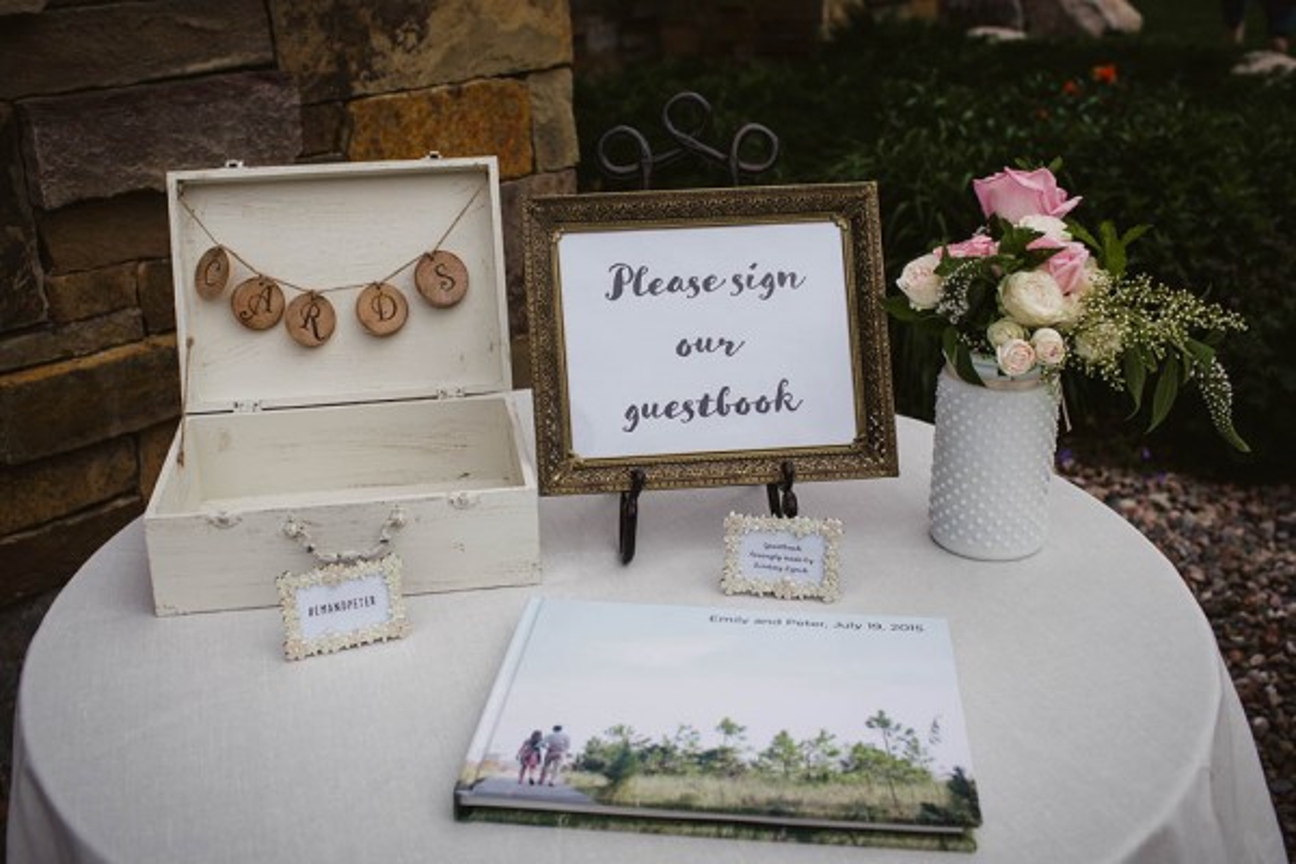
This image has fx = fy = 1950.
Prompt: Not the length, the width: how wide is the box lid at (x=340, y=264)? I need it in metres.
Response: 0.29 m

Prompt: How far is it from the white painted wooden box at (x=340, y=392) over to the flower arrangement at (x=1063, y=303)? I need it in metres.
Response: 0.66 m

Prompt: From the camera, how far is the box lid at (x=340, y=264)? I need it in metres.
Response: 1.76 m

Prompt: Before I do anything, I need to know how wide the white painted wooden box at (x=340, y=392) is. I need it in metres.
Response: 0.30 m

